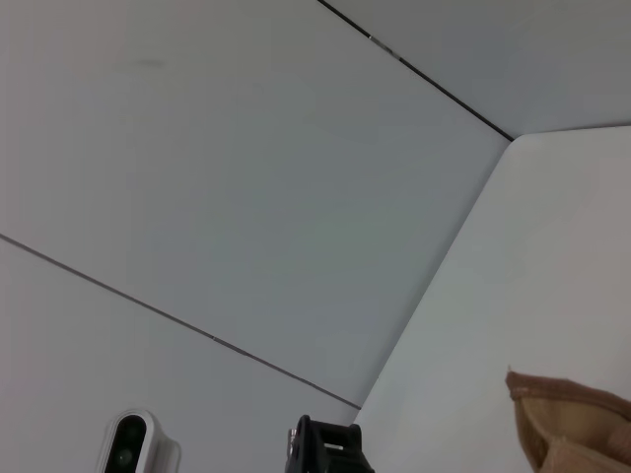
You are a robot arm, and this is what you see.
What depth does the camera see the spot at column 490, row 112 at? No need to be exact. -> 71 centimeters
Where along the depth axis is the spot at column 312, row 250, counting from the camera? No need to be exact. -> 70 centimeters
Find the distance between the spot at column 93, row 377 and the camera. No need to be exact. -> 66 centimeters
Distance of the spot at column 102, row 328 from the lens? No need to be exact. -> 65 centimeters
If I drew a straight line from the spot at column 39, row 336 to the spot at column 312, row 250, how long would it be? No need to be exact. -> 31 centimeters
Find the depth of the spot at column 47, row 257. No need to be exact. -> 62 centimeters
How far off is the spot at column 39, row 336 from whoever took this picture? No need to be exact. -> 63 centimeters
